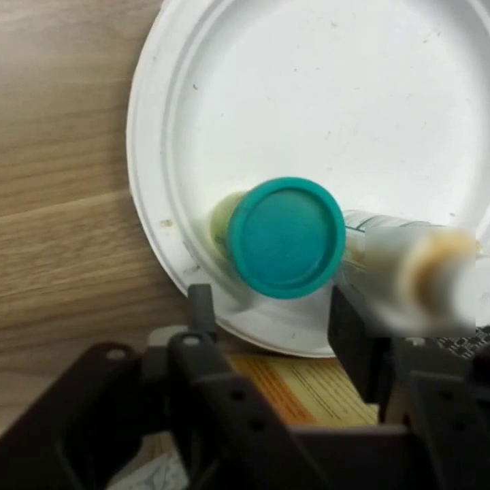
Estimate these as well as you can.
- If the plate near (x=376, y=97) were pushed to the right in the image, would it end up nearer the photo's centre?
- No.
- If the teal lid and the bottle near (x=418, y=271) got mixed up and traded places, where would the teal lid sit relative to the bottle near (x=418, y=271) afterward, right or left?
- Right.
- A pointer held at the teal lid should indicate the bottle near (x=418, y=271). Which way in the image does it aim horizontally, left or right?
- Right.
